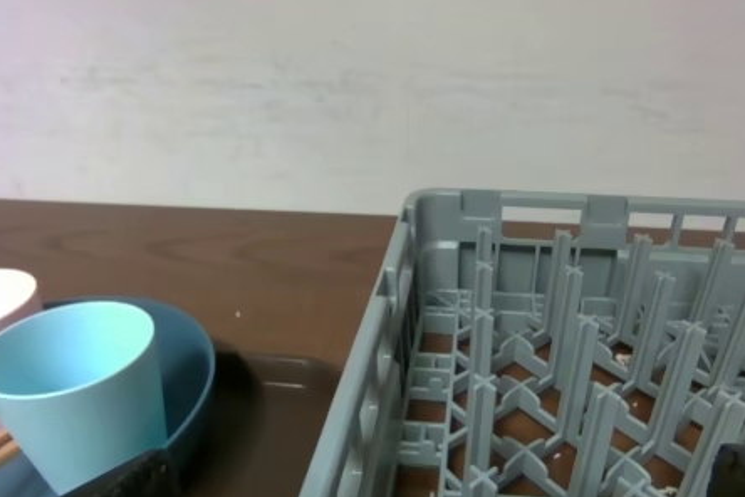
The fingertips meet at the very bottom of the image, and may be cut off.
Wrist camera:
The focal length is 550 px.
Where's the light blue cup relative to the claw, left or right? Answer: left
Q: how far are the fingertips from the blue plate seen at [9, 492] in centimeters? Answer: 29.8
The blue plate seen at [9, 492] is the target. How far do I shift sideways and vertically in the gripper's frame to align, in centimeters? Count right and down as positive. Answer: [-22.2, 14.1]
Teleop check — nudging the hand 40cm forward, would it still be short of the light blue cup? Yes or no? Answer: no
